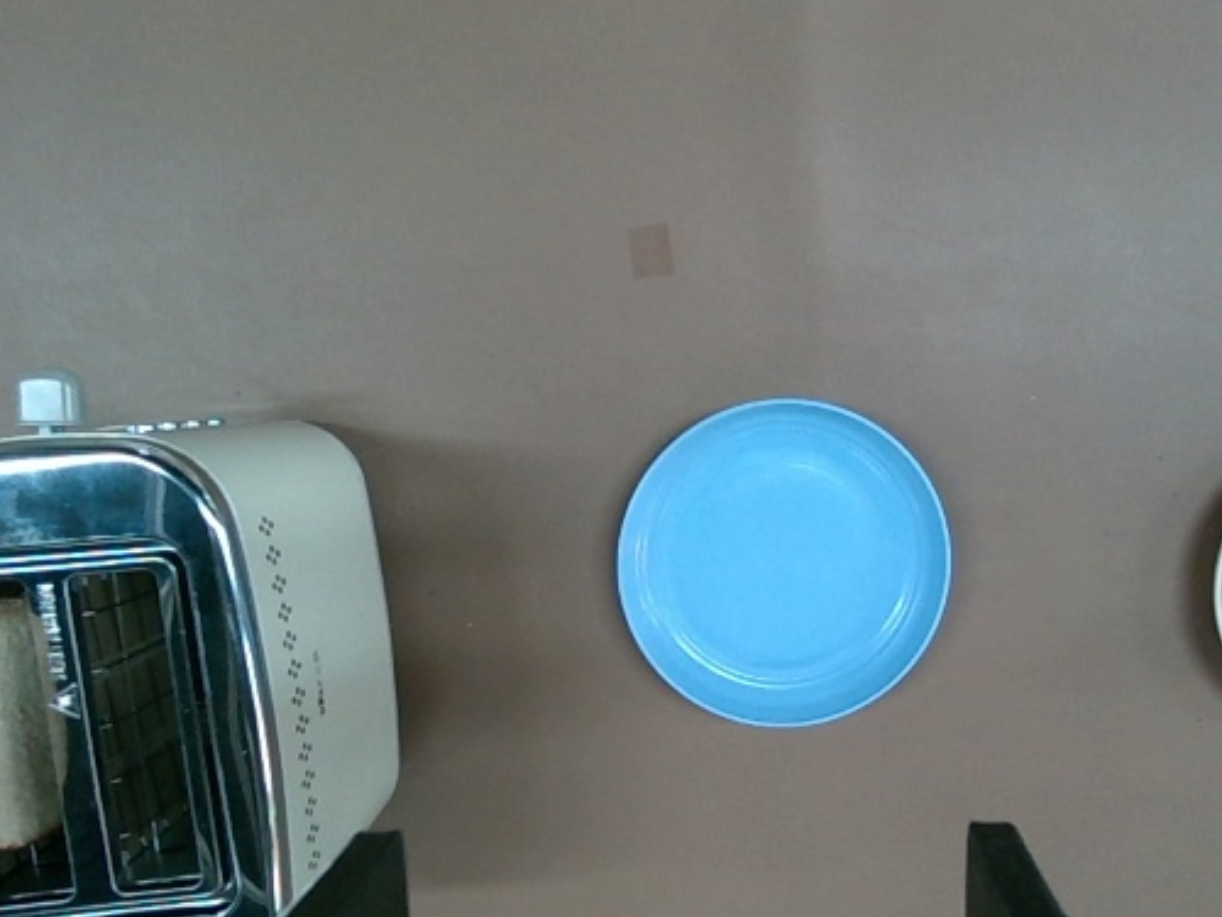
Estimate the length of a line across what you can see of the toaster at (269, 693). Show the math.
True size ≈ 17.4 cm
Opposite edges: (47, 693), (392, 693)
Size in pixels = 392 − 47 = 345 px
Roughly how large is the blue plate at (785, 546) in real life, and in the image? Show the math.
True size ≈ 19.8 cm
Opposite edges: (619, 562), (949, 562)
Size in pixels = 949 − 619 = 330 px
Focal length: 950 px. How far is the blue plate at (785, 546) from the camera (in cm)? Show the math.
Distance = focal length × true size ÷ size in pixels = 950 × 19.8 ÷ 330 = 57.0 cm
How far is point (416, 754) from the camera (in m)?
0.585
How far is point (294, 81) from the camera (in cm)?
53.5
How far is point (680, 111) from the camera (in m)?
0.551
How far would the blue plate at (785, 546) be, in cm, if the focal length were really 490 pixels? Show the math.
Distance = focal length × true size ÷ size in pixels = 490 × 19.8 ÷ 330 = 29.4 cm
